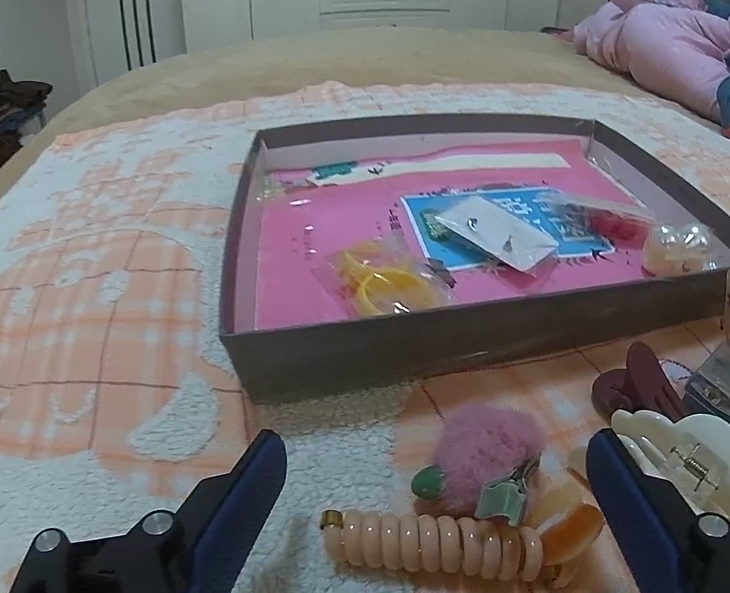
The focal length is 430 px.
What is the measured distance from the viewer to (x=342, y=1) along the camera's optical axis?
2.080 m

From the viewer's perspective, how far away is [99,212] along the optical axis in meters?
0.306

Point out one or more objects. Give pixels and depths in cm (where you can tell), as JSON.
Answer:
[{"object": "shallow brown box", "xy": [435, 349], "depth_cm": 16.1}, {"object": "maroon clip", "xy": [638, 377], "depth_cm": 13.4}, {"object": "pink pompom clip", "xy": [491, 447], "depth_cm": 11.2}, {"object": "peach coil hair tie", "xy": [435, 541]}]

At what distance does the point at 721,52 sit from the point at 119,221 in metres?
1.034

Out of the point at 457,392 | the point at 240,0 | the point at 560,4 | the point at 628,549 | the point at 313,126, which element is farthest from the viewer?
the point at 560,4

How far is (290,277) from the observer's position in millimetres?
226

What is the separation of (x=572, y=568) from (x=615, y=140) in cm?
34.9

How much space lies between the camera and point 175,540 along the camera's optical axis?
65mm

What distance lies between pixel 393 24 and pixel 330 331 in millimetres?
2645

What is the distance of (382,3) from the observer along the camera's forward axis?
212.7cm

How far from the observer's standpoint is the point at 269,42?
46.73 inches

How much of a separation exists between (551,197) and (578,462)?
0.206m

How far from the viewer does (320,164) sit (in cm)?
33.1

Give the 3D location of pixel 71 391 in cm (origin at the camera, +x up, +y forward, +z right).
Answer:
(-4.2, 17.1, -14.5)

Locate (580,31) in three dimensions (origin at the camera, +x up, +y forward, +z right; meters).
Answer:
(0.918, 1.118, 0.677)

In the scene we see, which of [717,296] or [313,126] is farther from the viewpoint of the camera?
[313,126]

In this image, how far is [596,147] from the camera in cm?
33.6
